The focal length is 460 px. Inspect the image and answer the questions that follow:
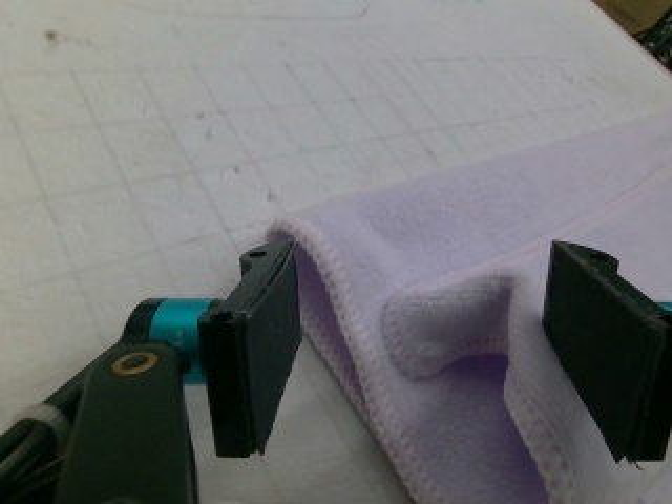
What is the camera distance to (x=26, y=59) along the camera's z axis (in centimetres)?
14.6

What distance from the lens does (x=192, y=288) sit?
0.400ft

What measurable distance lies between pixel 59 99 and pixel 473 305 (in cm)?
13.3

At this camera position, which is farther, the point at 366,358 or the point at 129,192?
the point at 129,192

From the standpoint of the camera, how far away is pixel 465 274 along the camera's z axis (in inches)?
5.26

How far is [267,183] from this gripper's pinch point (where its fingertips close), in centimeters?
6.5

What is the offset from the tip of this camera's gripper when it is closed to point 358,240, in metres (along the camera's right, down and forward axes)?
(-0.015, -0.009, 0.012)

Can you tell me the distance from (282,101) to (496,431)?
13.7 cm

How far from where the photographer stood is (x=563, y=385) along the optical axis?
0.287ft

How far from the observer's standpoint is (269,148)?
0.527 feet

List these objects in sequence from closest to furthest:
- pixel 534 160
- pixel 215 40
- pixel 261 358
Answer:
pixel 261 358 < pixel 215 40 < pixel 534 160

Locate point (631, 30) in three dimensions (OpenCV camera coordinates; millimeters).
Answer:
(1588, -1195, 2294)

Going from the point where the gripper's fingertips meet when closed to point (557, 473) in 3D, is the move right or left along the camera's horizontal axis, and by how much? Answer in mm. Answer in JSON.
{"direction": "right", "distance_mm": 20}

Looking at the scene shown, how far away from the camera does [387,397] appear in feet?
0.316

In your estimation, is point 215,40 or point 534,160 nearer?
point 215,40

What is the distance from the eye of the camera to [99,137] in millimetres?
139

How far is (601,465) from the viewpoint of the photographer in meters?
0.086

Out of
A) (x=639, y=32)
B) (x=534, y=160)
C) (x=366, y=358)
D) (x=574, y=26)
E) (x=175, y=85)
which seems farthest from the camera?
(x=639, y=32)

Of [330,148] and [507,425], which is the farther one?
[330,148]

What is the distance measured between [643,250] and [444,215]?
0.113 meters

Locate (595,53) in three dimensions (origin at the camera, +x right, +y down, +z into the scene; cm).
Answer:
(22.2, -17.0, 36.9)

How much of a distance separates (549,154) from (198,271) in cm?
17.8

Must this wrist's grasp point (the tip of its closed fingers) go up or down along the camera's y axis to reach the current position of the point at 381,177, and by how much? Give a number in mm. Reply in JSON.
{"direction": "up", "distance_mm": 35}

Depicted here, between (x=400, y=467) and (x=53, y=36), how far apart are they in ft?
0.549

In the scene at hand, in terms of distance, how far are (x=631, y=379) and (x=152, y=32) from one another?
0.186 metres

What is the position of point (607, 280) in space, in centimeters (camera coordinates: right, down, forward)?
(4.9, 0.5, 7.8)

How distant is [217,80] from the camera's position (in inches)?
6.73
